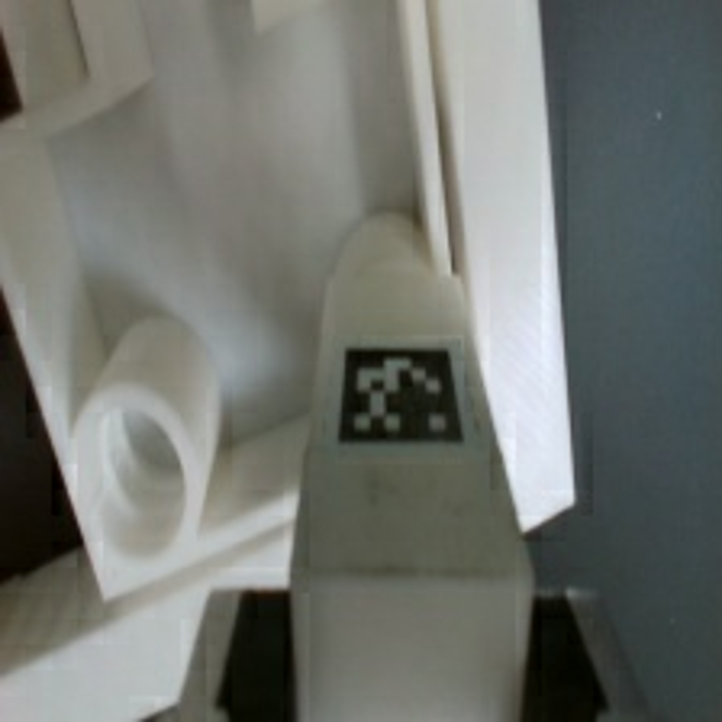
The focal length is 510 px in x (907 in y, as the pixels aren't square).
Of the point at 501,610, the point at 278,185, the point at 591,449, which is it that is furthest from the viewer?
the point at 591,449

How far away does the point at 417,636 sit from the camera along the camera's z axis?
6.7 cm

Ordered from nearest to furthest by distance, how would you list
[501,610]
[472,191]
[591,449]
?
[501,610]
[472,191]
[591,449]

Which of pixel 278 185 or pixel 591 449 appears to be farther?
pixel 591 449

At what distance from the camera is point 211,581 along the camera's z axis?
144mm

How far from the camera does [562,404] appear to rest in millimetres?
135

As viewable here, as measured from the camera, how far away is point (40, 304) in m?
0.13

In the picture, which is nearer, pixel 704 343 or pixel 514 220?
pixel 514 220

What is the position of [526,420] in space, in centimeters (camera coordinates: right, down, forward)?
(4.3, 1.0, 13.5)

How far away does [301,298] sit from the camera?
0.510ft

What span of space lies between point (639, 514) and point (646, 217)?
0.06 metres

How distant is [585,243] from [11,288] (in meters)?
0.16

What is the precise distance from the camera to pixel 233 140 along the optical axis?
0.14 m

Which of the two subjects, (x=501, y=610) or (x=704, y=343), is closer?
(x=501, y=610)

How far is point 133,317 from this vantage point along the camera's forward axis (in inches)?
6.09

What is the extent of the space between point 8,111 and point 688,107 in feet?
0.63

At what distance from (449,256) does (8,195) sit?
0.11 m

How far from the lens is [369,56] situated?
0.14 meters

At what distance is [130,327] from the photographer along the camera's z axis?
0.509 feet

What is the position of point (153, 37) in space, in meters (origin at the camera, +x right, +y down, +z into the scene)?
(-0.057, -0.048, 0.137)

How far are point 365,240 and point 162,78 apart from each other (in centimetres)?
6.1

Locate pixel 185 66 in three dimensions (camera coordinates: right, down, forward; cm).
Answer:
(-4.9, -4.4, 13.9)

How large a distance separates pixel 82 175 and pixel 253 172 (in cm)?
4.8
